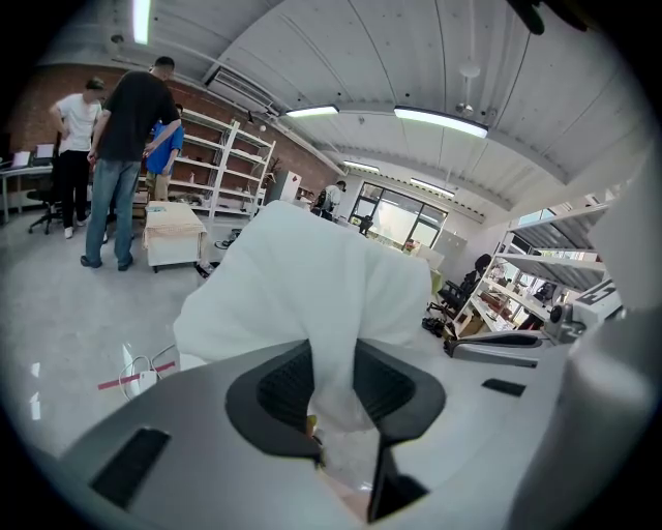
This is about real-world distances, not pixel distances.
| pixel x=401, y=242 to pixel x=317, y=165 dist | 4.15 m. |
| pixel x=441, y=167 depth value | 2.79 m. |
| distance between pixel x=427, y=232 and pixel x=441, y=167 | 2.46 m. |
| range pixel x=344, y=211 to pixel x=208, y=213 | 4.67 m. |
